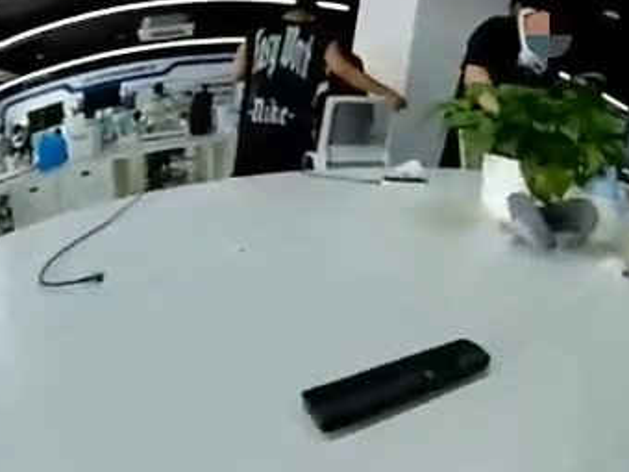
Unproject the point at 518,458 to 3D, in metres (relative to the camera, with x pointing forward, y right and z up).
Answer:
(0.192, 0.125, -0.138)

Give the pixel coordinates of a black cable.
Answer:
(93,280)

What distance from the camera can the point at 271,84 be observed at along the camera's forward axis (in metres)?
1.95

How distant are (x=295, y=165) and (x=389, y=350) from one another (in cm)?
191.3

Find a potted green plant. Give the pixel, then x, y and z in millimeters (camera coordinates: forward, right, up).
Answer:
(544,158), at (588, 381, 155)

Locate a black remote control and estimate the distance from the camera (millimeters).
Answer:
(394, 384), 255 millimeters

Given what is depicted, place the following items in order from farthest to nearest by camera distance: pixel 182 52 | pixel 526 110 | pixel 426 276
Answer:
pixel 182 52, pixel 526 110, pixel 426 276

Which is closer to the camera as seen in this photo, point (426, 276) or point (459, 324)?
point (459, 324)

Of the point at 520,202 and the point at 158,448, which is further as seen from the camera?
the point at 520,202

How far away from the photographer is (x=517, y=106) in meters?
0.62

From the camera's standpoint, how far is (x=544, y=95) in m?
0.60

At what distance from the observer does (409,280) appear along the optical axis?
44.4cm

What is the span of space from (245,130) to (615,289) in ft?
6.23

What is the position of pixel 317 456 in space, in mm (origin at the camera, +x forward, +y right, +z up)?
(210, -4, -130)

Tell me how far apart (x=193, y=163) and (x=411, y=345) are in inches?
191.56

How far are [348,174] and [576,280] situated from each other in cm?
73.0

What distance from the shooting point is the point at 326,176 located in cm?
105.6

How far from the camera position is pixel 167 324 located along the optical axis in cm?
36.4

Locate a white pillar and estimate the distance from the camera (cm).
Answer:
[419,47], 281.5 cm

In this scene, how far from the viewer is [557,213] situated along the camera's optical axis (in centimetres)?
60.1

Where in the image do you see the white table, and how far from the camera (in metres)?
(178, 334), 0.347 metres

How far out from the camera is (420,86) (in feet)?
9.62
